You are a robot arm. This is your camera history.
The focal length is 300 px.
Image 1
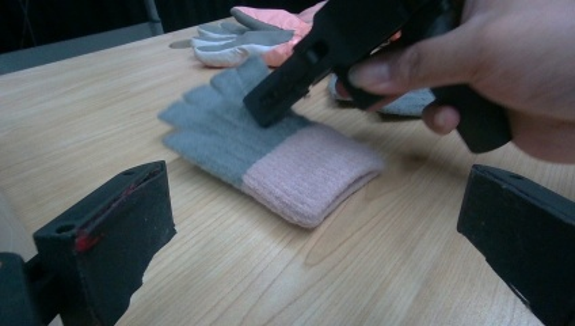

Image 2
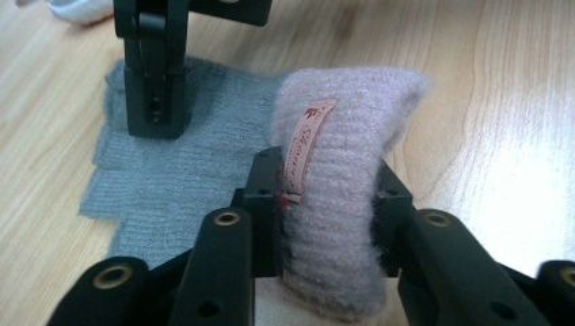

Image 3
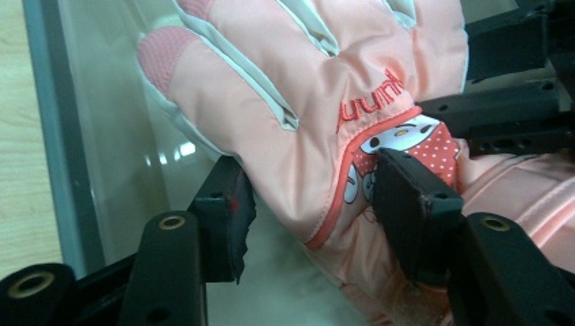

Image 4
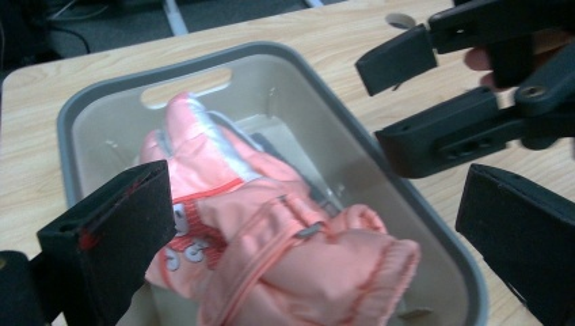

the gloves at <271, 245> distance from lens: 4.8 inches
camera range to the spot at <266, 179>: 6.0 inches
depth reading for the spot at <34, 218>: 10.1 inches
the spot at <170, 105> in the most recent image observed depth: 7.7 inches
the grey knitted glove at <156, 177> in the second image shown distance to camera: 5.6 inches
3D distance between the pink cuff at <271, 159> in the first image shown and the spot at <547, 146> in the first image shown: 5.5 inches
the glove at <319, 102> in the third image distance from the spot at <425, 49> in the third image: 1.7 inches
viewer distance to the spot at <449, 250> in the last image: 6.9 inches
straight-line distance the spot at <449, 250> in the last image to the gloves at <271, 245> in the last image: 4.6 inches
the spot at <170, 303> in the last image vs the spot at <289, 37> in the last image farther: the spot at <289, 37> in the last image
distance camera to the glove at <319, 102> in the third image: 3.1 inches
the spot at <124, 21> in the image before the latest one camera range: 6.4 inches
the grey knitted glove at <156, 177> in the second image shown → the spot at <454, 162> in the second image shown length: 5.3 inches
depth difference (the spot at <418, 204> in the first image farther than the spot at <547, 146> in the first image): 1.5 inches
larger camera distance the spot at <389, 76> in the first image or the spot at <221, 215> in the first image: the spot at <221, 215> in the first image
